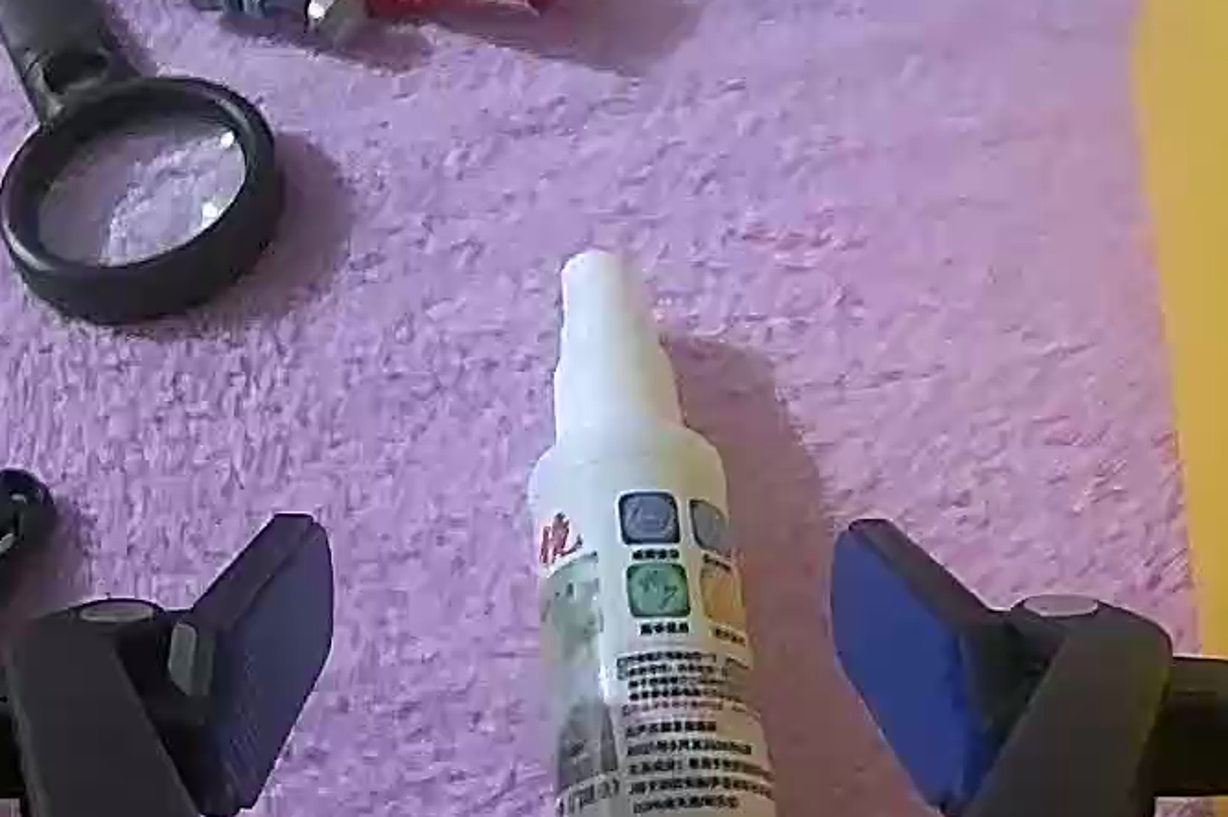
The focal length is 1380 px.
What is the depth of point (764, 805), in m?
0.168
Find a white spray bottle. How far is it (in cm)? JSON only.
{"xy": [665, 784], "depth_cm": 16.5}
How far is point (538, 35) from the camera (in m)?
0.305
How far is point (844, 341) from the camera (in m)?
0.247
